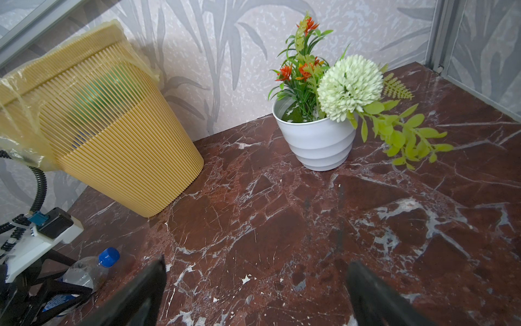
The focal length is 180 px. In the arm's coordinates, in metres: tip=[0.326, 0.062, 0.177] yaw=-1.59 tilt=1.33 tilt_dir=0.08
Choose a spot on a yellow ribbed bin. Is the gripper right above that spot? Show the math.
Yellow ribbed bin: pixel (113, 135)
Spot straight below the gripper: below the picture
Error right in the picture ≈ -0.256 m
Error up in the picture ≈ 0.239 m
Picture right, in the arm's axes = (cos(yaw), sin(yaw)) = (cos(-1.59), sin(-1.59)) = (-0.019, -1.000)
Picture up, in the arm's axes = (-sin(yaw), cos(yaw)) = (1.000, -0.019)
Move = error right × picture right + error up × picture up = -0.256 × (-0.019, -1.000) + 0.239 × (1.000, -0.019) = (0.244, 0.251) m
Goal = tip + move = (0.326, 0.062) + (0.244, 0.251) = (0.570, 0.313) m
Distance to move = √(0.244² + 0.251²) = 0.350 m
Lined up (within 0.02 m)? 0.350 ≥ 0.02, so no
